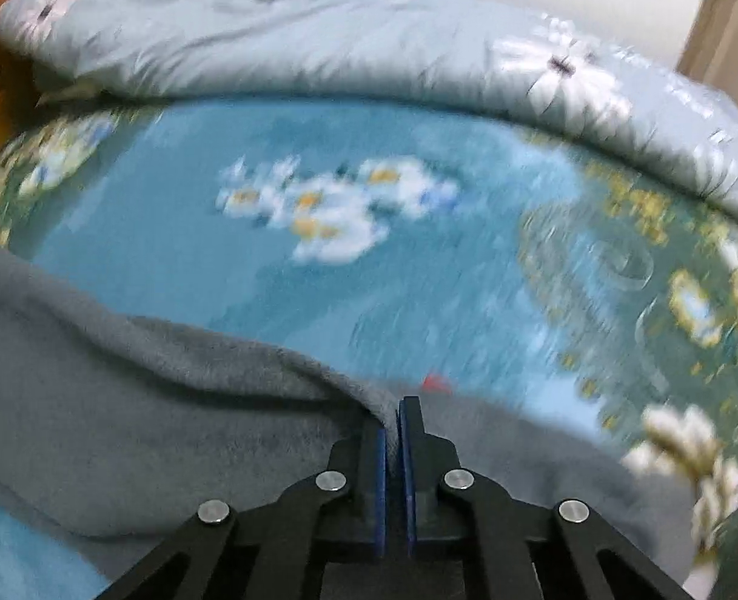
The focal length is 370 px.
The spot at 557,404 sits 211 mm from the camera.
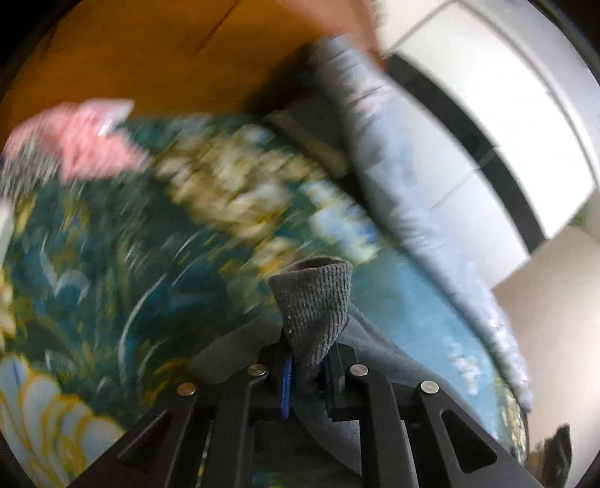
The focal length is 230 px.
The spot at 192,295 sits 166 mm from the camera.
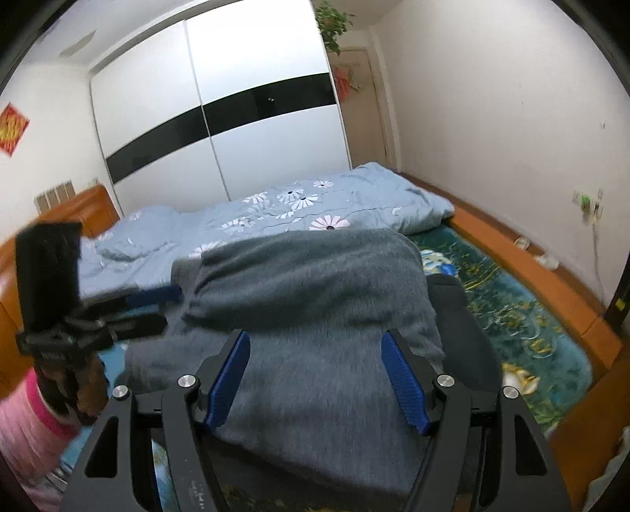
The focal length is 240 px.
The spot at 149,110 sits 1311 mm from the camera.
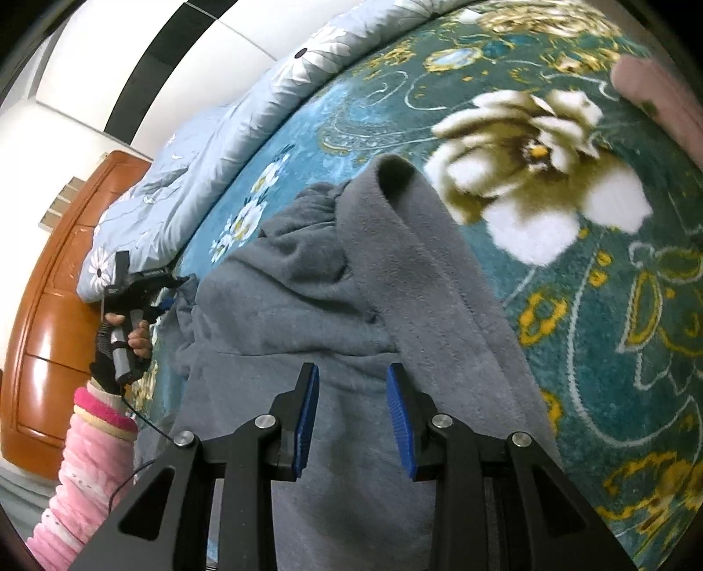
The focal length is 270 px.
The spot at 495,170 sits 135 mm from the camera.
